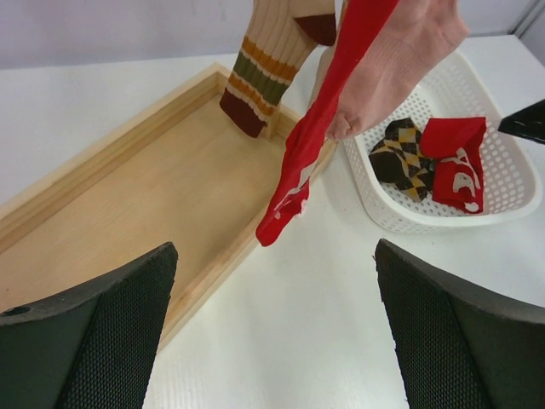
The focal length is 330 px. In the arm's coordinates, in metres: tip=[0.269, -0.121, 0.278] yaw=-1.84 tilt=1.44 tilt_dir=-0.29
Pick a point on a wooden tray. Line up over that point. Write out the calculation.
Wooden tray: at (176, 176)
Going straight down, the gripper lands at: (249, 347)
Gap right in the picture ~ -0.110 m
Gap up in the picture ~ 0.220 m
Picture right, in the arm's axes = (cos(yaw), sin(yaw)) = (cos(-1.84), sin(-1.84)) = (-0.266, -0.964)
Picture up, in the arm's axes = (-sin(yaw), cos(yaw)) = (0.964, -0.266)
Move = gap right * picture right + gap up * picture up = -0.110 * (-0.266, -0.964) + 0.220 * (0.964, -0.266) = (0.241, 0.048) m
Target = tip + move = (0.269, -0.121) + (0.241, 0.048) = (0.510, -0.073) m
Length of the move = sqrt(0.241**2 + 0.048**2) = 0.246 m
Already lined up (within 0.02 m)? 0.246 >= 0.02, so no
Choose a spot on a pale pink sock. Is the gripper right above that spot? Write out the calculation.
Pale pink sock: at (422, 30)
Going straight down, the gripper lands at: (249, 347)
Gap right in the picture ~ 0.098 m
Gap up in the picture ~ 0.153 m
Picture right, in the arm's axes = (cos(yaw), sin(yaw)) = (cos(-1.84), sin(-1.84)) = (-0.266, -0.964)
Picture up, in the arm's axes = (-sin(yaw), cos(yaw)) = (0.964, -0.266)
Move = gap right * picture right + gap up * picture up = 0.098 * (-0.266, -0.964) + 0.153 * (0.964, -0.266) = (0.121, -0.135) m
Target = tip + move = (0.269, -0.121) + (0.121, -0.135) = (0.390, -0.256) m
Length of the move = sqrt(0.121**2 + (-0.135)**2) = 0.181 m
Lined up (within 0.02 m)? 0.181 >= 0.02, so no
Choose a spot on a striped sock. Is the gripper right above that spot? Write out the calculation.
Striped sock: at (286, 29)
Going straight down, the gripper lands at: (249, 347)
Gap right in the picture ~ 0.018 m
Gap up in the picture ~ 0.258 m
Picture right, in the arm's axes = (cos(yaw), sin(yaw)) = (cos(-1.84), sin(-1.84)) = (-0.266, -0.964)
Picture up, in the arm's axes = (-sin(yaw), cos(yaw)) = (0.964, -0.266)
Move = gap right * picture right + gap up * picture up = 0.018 * (-0.266, -0.964) + 0.258 * (0.964, -0.266) = (0.244, -0.086) m
Target = tip + move = (0.269, -0.121) + (0.244, -0.086) = (0.513, -0.207) m
Length of the move = sqrt(0.244**2 + (-0.086)**2) = 0.259 m
Lined up (within 0.02 m)? 0.259 >= 0.02, so no
